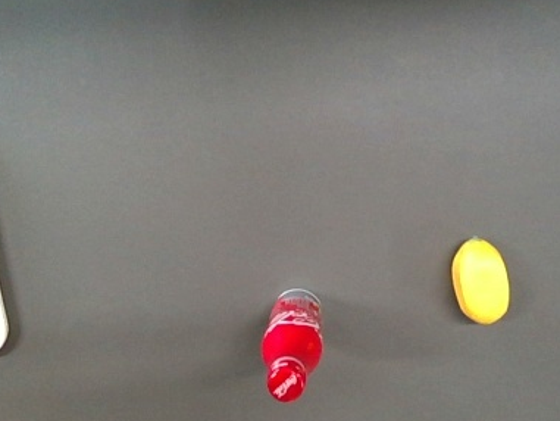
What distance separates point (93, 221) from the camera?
0.600 metres

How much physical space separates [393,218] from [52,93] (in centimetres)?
36.6

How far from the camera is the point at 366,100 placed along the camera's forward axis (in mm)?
570

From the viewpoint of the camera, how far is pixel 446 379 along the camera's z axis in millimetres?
584

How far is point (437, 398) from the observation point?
586 millimetres

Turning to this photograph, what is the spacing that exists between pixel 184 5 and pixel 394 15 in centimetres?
20.7

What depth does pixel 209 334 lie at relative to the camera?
0.599 metres

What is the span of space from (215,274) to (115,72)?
22.5cm

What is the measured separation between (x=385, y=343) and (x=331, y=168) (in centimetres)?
19.3

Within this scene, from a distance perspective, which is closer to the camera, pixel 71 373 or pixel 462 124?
pixel 462 124

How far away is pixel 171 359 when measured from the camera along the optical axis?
0.604 meters

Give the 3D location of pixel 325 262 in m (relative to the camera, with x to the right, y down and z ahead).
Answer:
(0.048, 0.055, 0.585)

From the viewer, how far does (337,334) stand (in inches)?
23.20

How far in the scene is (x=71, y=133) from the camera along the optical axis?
59.5 centimetres

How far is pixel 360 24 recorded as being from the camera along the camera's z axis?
1.857 ft

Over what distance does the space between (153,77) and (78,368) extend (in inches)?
12.42

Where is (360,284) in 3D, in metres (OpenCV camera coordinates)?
(0.085, 0.078, 0.584)

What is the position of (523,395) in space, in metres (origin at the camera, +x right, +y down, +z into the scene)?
(0.262, 0.199, 0.579)

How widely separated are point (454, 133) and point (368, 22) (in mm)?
139
